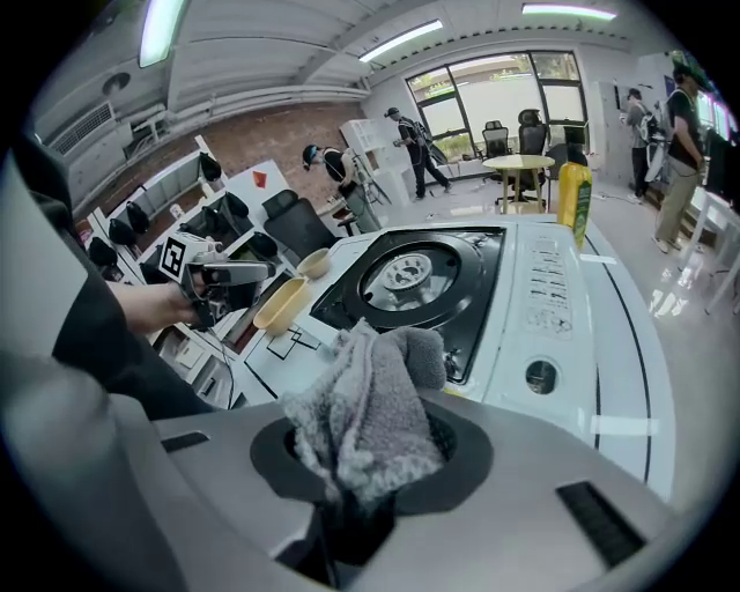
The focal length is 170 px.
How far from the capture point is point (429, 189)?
11.745 ft

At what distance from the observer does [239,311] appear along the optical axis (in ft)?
4.488

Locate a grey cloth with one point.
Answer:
[368, 404]

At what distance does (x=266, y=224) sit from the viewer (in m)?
1.325

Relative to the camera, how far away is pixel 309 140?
2.240 metres

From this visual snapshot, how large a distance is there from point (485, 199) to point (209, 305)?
3297mm

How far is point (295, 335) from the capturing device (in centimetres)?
37.6

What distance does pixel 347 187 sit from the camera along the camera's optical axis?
1886mm

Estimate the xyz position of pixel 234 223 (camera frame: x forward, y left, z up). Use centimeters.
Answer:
(127.1, 125.2, 68.2)

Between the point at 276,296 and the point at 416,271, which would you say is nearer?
the point at 416,271

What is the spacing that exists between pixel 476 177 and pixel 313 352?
4.753 m

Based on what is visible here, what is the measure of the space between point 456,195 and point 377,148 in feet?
6.581

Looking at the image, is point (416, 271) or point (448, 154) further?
point (448, 154)

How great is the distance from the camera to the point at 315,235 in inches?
63.20

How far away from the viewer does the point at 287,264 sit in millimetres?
1680

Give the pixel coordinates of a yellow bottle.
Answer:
(572,182)

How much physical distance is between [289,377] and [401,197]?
12.434ft

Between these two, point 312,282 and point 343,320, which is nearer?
point 343,320

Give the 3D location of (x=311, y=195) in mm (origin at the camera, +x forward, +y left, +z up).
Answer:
(2460, 965, 1632)
